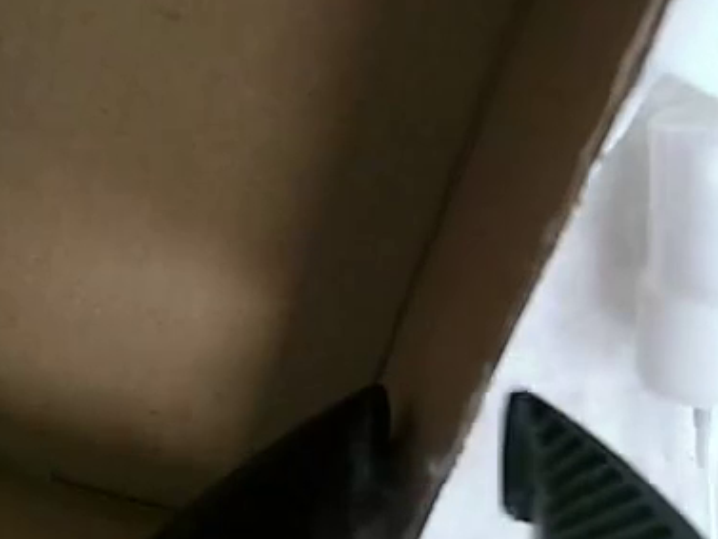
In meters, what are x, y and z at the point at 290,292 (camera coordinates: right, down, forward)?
(-0.012, 0.004, 0.149)

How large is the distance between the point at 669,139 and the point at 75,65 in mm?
91

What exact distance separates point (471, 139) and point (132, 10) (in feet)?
0.176

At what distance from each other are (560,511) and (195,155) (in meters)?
0.079

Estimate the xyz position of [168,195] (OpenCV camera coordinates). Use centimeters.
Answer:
(-3.0, -1.2, 14.4)

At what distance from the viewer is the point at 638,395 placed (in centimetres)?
15.0

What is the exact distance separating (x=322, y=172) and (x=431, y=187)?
1.8 centimetres

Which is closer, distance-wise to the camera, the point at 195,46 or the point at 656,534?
the point at 656,534

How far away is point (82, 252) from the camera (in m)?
0.149

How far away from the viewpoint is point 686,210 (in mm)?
131

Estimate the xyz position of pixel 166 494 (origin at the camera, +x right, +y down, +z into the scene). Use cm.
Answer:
(-3.6, 4.2, 16.2)

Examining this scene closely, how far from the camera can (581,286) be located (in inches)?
5.73

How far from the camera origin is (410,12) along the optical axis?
0.430 feet

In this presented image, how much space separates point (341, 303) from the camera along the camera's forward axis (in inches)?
5.88

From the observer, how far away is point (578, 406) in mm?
152

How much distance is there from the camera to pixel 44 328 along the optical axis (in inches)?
6.07

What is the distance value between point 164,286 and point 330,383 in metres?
0.033

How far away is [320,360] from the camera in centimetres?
15.4

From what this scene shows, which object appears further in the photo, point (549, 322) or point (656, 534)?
point (549, 322)

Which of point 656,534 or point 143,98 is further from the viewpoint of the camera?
point 143,98

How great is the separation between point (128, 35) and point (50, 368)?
5.9cm
